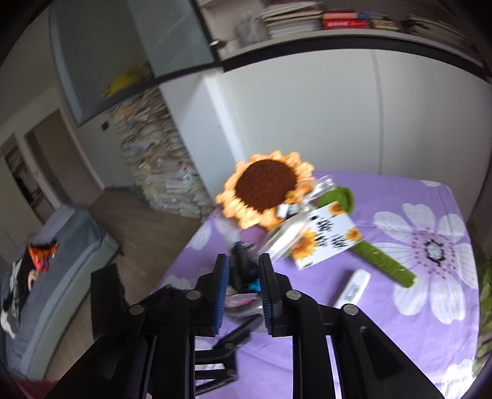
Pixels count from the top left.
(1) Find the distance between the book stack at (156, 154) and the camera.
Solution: Approximately 1091 mm
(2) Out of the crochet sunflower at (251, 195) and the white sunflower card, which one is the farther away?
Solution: The crochet sunflower
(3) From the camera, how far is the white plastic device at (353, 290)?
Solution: Approximately 202 mm
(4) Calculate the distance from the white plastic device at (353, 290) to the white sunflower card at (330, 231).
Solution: Approximately 100 mm
